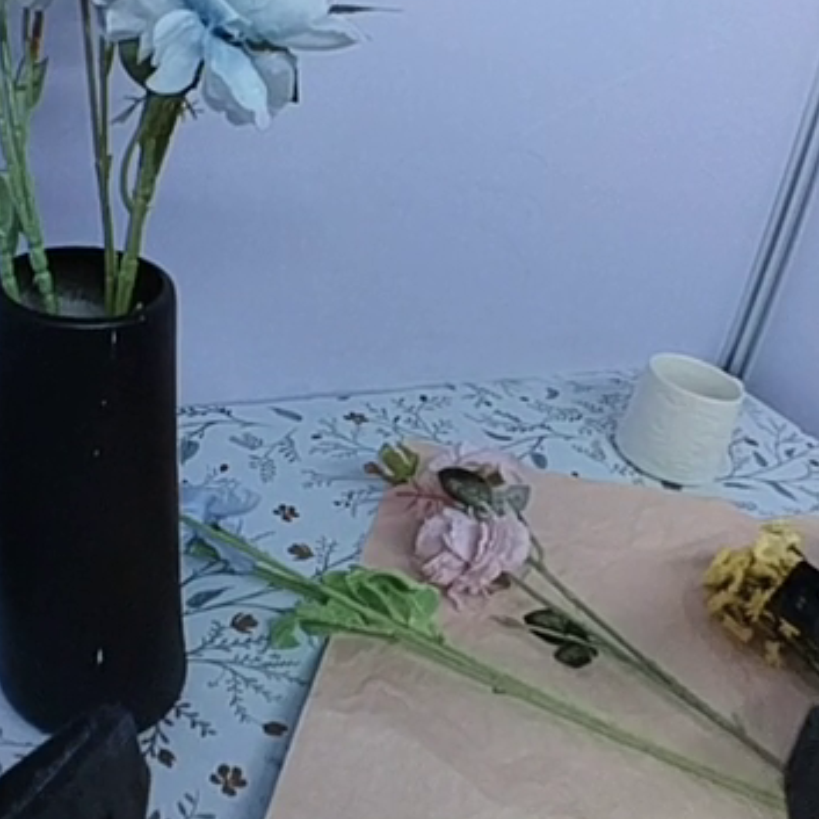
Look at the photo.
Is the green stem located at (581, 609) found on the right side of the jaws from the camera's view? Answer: Yes
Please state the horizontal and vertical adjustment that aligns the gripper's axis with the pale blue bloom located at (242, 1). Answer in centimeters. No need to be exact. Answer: Left 7 cm, up 9 cm
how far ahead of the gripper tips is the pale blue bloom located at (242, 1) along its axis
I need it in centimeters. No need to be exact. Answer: 18 cm
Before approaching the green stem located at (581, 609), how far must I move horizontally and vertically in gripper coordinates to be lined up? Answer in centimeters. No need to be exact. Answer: Right 7 cm, down 26 cm
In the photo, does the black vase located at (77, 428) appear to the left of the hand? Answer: Yes
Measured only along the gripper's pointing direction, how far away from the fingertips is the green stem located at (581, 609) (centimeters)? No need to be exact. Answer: 31 cm
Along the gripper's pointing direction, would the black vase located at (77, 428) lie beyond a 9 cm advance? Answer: Yes
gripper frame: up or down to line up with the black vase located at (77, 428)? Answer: Down
